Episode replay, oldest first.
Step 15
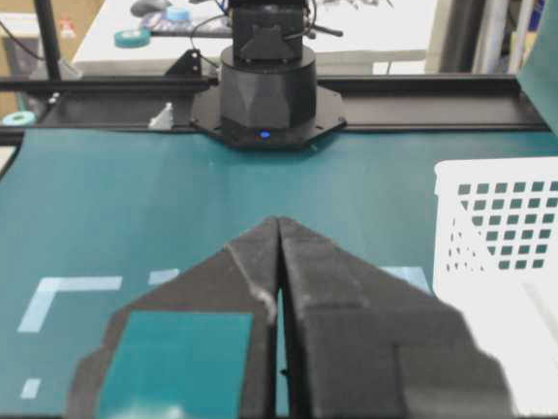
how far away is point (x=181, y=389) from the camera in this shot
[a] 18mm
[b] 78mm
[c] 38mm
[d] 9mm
[b] 78mm

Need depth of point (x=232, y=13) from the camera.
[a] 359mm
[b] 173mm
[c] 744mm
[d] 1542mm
[c] 744mm

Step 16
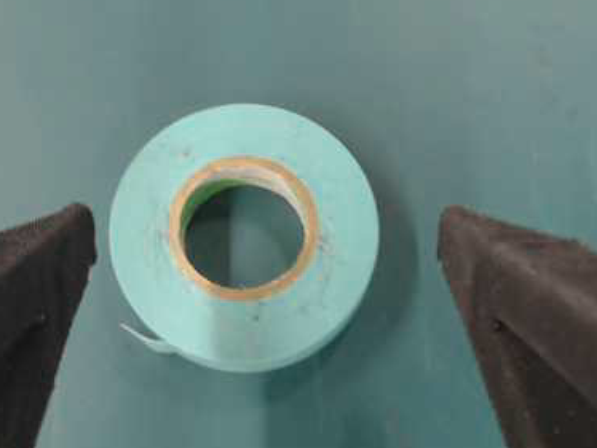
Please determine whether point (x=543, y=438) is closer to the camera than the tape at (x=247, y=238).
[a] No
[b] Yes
[b] Yes

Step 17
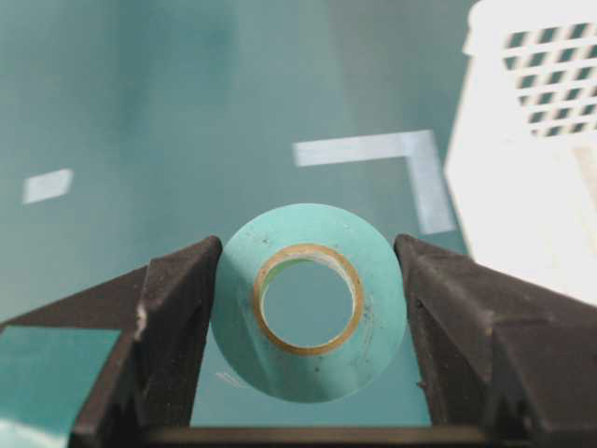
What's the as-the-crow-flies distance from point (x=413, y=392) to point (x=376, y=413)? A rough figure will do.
22mm.

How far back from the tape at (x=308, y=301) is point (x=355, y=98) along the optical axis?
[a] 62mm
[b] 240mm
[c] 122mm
[a] 62mm

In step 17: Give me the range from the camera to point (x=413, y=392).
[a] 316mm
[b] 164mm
[a] 316mm

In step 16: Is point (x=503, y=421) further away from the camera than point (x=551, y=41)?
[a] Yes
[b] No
[b] No

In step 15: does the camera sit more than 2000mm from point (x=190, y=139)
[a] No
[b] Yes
[a] No

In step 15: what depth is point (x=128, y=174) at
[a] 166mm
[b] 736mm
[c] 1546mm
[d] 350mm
[b] 736mm

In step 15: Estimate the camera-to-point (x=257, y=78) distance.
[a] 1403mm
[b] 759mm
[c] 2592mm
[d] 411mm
[b] 759mm

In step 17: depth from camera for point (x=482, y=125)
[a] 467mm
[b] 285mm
[b] 285mm

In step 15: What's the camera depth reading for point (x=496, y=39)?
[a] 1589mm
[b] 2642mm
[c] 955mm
[b] 2642mm

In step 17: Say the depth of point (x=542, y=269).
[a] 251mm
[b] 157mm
[a] 251mm

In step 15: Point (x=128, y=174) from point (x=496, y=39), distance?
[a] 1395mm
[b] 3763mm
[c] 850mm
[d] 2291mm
[d] 2291mm

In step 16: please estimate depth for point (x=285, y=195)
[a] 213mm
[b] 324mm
[a] 213mm

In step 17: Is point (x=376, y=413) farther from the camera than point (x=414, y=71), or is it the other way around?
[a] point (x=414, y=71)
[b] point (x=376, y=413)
[a] point (x=414, y=71)

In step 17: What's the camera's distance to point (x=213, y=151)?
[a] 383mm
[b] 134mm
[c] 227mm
[a] 383mm

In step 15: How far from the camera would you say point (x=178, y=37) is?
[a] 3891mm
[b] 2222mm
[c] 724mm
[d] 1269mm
[d] 1269mm

